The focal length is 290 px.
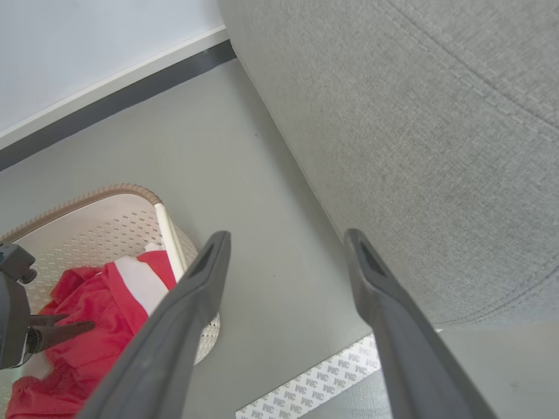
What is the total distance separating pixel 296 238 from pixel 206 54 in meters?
0.431

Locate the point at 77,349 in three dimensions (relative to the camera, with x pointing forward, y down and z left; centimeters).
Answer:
(33.5, 16.7, 24.2)

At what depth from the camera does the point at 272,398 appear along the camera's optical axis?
350 mm

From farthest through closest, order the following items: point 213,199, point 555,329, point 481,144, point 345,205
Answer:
point 213,199
point 555,329
point 345,205
point 481,144

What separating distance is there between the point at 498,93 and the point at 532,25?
0.092 feet

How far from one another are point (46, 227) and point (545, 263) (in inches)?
18.71

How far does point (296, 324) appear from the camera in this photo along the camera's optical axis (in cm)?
38.0

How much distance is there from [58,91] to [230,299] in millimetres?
505

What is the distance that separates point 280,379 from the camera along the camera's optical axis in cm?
35.7

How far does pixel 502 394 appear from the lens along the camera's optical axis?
0.288 m

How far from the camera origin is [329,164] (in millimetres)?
226

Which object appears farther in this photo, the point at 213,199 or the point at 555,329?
the point at 213,199

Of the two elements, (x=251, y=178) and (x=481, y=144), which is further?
(x=251, y=178)

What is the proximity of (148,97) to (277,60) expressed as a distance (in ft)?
1.539

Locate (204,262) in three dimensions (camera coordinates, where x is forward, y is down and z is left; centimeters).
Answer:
(10.0, 1.9, 2.6)

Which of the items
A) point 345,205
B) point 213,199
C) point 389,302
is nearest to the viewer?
point 389,302

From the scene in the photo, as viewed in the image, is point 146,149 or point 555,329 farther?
point 146,149

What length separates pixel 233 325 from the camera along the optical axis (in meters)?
0.396

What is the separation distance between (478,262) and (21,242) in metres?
0.477

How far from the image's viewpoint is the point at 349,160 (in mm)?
191

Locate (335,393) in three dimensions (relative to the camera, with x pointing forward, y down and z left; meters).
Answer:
(0.335, 0.232, -0.070)

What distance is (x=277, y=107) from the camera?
0.318 m

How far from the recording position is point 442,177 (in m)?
0.136
